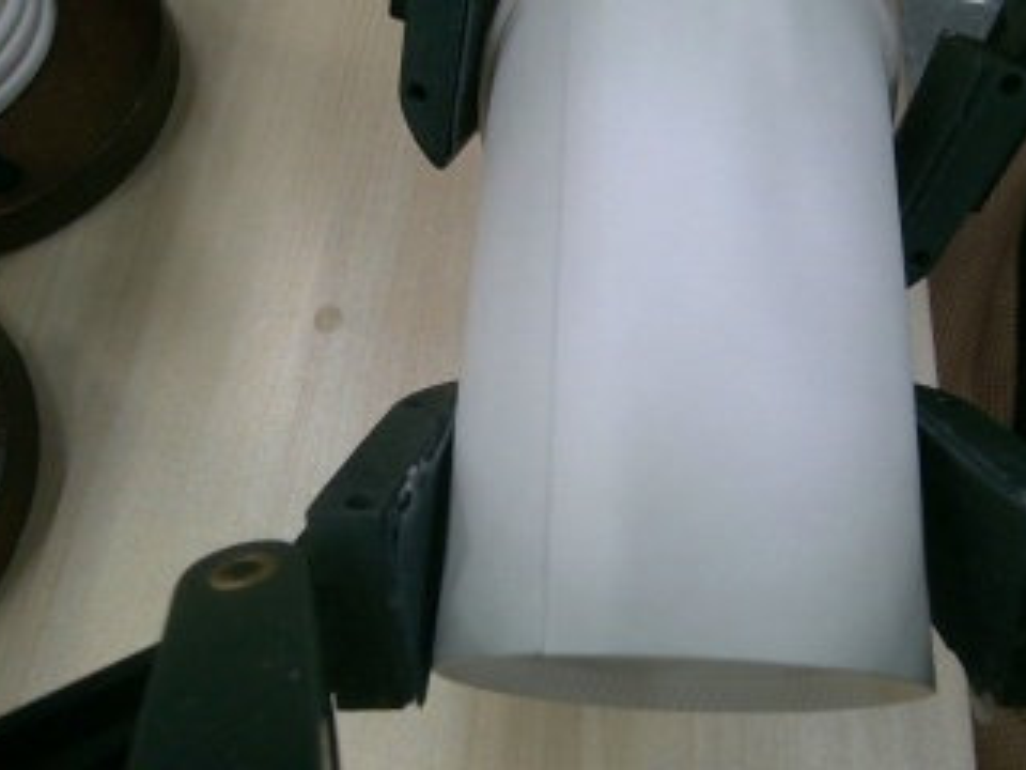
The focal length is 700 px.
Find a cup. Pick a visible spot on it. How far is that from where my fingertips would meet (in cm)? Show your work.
Where the fingertips would meet: at (669, 431), depth ~ 11.4 cm
Cup: at (681, 351), depth ~ 6.5 cm
Forward = object depth - fingertip depth = 6.5 - 11.4 = -4.9 cm
Right of the fingertips ~ -0.3 cm
Down from the fingertips ~ -1.1 cm
Total distance = sqrt(forward**2 + right**2 + down**2) = sqrt((-4.9)**2 + (-0.3)**2 + (-1.1)**2) = 5.0 cm
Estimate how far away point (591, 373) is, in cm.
6.6
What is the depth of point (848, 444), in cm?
6.7
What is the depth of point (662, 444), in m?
0.063
